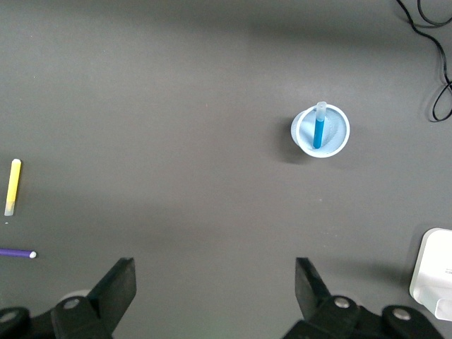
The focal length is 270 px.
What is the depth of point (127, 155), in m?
0.587
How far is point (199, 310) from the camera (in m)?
0.623
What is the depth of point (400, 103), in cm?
54.1
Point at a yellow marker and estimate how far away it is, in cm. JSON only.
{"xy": [16, 162], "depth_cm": 59.7}
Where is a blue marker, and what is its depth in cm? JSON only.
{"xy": [320, 109], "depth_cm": 44.8}
